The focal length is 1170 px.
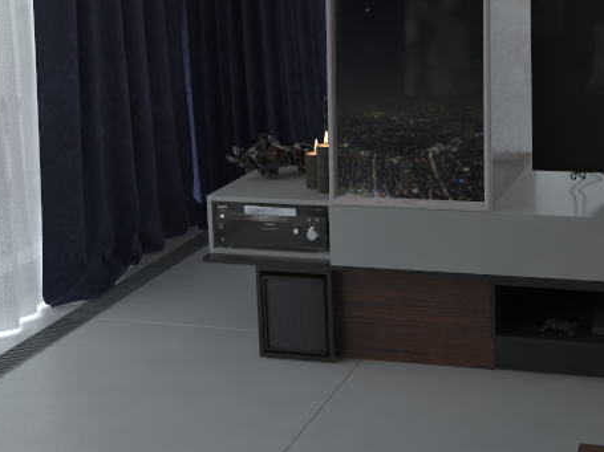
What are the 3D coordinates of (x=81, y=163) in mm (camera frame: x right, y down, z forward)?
(-812, -237, 4436)

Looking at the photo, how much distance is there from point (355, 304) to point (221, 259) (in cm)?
45

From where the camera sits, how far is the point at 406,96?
3434mm

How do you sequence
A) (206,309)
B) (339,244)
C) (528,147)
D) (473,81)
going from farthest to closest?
1. (206,309)
2. (528,147)
3. (339,244)
4. (473,81)

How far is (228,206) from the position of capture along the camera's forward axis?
378 cm

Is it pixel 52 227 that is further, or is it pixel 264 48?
pixel 264 48

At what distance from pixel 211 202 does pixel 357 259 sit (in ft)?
1.73

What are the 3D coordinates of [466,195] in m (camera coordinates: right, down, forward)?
(0.48, -0.09, 3.43)

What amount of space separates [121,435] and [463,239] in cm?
110

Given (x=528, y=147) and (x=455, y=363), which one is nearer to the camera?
(x=455, y=363)

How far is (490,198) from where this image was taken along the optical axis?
3.40m

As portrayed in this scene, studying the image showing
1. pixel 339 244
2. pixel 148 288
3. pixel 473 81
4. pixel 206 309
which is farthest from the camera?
pixel 148 288

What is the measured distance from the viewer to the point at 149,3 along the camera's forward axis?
16.0 ft

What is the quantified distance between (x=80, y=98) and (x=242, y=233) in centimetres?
110

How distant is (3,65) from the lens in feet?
12.9

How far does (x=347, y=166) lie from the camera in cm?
355

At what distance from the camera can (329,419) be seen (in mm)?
3322

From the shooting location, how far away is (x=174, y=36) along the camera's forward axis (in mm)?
5092

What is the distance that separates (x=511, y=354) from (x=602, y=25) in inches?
40.2

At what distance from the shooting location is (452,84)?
11.1 feet

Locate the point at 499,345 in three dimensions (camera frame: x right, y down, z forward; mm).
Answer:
(597, 358, 3560)

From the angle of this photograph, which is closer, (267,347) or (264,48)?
(267,347)

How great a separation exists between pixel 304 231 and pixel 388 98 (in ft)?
1.71
